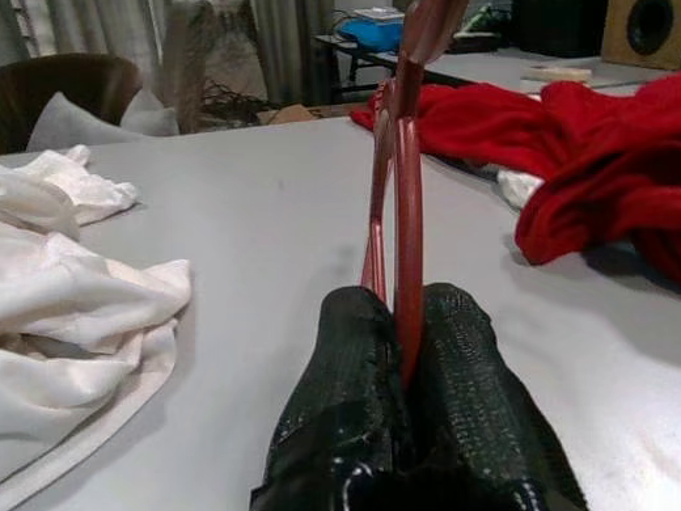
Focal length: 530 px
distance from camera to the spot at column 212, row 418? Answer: That's 0.232 m.
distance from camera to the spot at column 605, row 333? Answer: That's 0.266 m.
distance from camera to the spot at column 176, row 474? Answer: That's 0.206 m.
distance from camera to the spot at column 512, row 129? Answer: That's 0.484 m.
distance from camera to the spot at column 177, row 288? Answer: That's 0.313 m.
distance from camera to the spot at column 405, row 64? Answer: That's 0.084 m.
